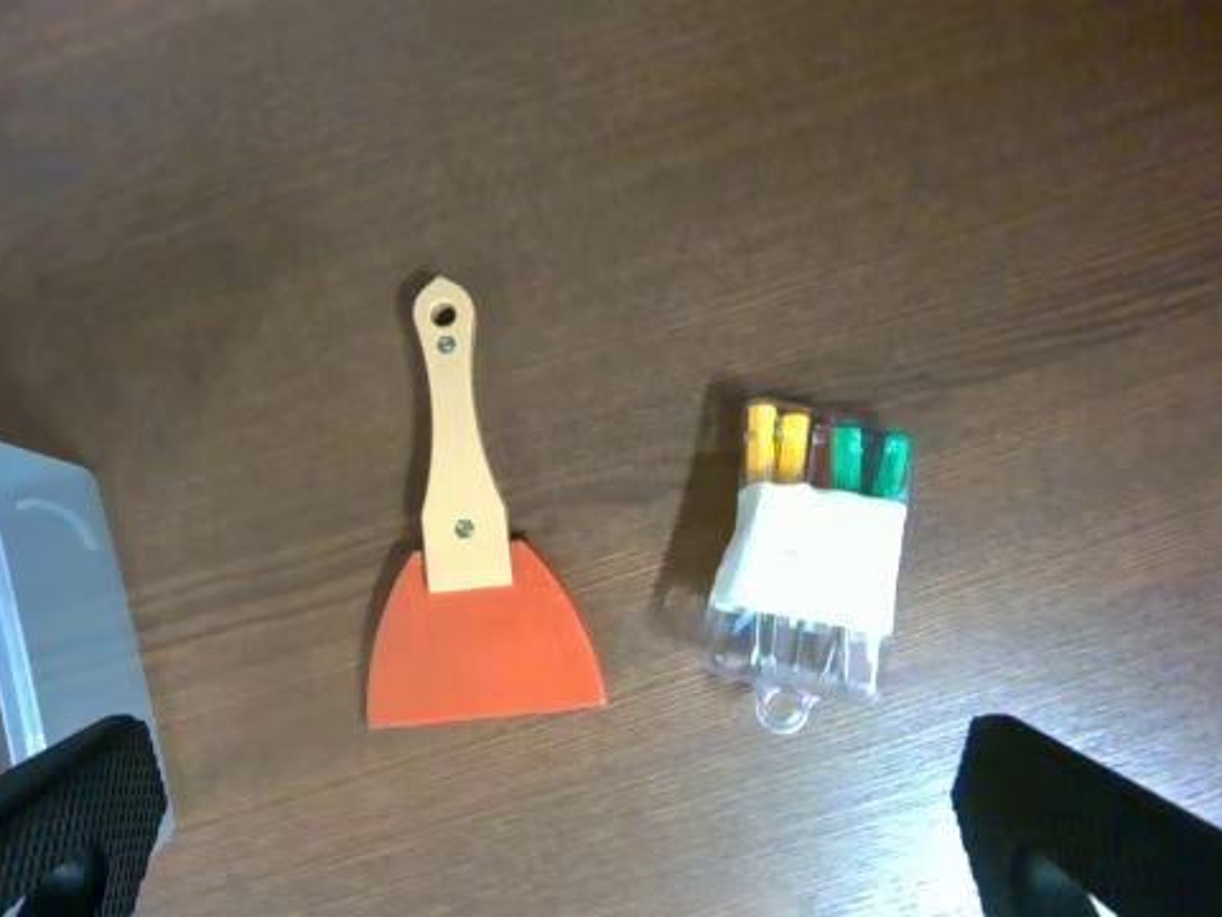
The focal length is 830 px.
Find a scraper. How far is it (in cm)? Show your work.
Location: (479, 574)
Opposite edges: (441, 278), (488, 716)
Span in pixels = √((488 - 441)² + (716 - 278)²) = 441 px
Real span ≈ 18.2 cm
Distance = focal length · real span / span in pixels = 830 · 18.2 / 441 = 34.3 cm
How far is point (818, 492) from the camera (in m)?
0.316
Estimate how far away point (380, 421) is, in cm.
35.7
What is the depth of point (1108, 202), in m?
0.359
